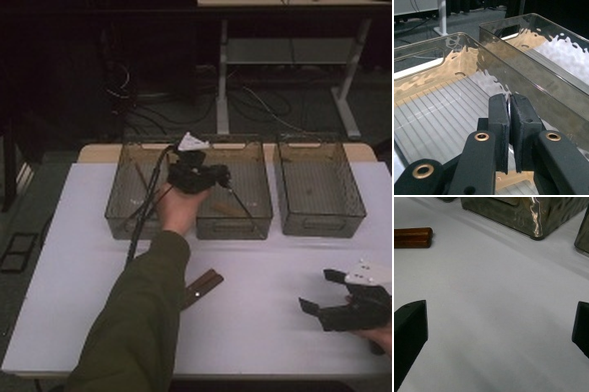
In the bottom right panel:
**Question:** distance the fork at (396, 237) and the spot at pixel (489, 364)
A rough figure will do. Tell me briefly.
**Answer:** Estimated: 197 mm.

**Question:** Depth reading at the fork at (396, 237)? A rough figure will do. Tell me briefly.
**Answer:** Roughly 226 mm from the viewpoint.

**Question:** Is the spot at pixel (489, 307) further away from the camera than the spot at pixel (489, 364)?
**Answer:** yes

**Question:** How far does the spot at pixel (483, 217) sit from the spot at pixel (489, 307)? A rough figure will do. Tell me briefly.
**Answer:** 159 mm

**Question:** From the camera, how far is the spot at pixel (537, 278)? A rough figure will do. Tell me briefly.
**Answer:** About 181 mm from the camera.

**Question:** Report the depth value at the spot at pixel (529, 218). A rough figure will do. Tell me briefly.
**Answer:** Somewhere near 211 mm.

